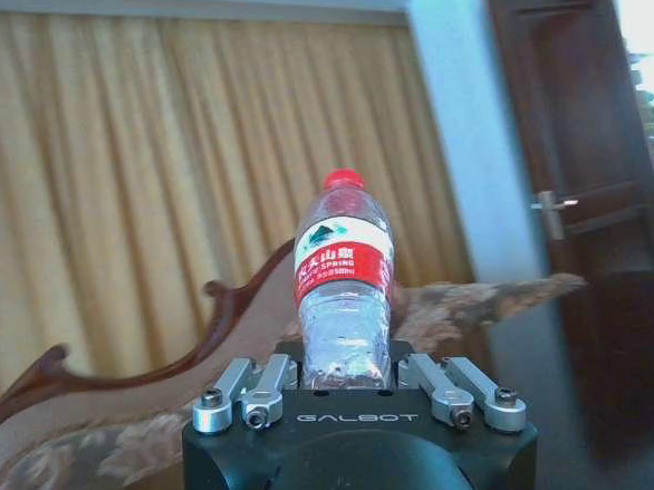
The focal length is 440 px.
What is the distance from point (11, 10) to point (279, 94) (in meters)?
1.22

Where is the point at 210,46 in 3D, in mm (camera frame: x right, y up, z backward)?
(-596, 1013, -2238)

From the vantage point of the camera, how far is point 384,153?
2676 millimetres

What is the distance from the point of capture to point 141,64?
2.04m

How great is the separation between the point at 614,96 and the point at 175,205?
2.18m

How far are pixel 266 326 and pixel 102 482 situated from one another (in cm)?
69.2

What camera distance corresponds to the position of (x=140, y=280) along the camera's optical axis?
6.336 feet

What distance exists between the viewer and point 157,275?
6.447 feet

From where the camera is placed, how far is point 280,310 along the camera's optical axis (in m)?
1.62

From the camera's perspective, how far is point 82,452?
1132mm

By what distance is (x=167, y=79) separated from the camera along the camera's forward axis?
2.08 m

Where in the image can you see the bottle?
(344,267)

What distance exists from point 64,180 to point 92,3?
776mm

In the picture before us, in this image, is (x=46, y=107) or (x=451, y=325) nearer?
(x=451, y=325)

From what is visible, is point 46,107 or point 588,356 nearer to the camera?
point 588,356

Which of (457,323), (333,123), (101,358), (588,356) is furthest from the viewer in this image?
(333,123)

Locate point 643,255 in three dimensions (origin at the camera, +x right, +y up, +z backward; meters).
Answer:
(1.548, -0.050, -2.159)

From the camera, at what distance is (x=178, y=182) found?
2.04 m
